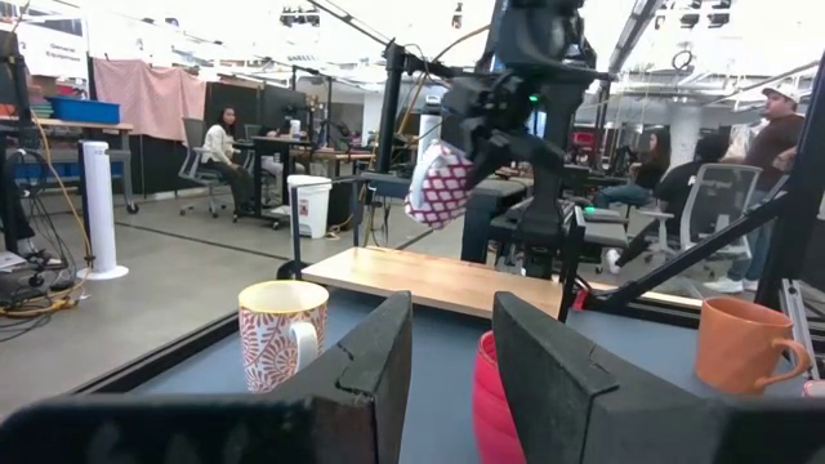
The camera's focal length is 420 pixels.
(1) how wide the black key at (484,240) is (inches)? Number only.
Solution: not in view
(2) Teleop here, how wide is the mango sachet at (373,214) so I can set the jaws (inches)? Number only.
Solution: not in this picture
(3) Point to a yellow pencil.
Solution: no yellow pencil in view
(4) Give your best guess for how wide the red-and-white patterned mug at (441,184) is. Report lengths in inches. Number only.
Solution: 3.0
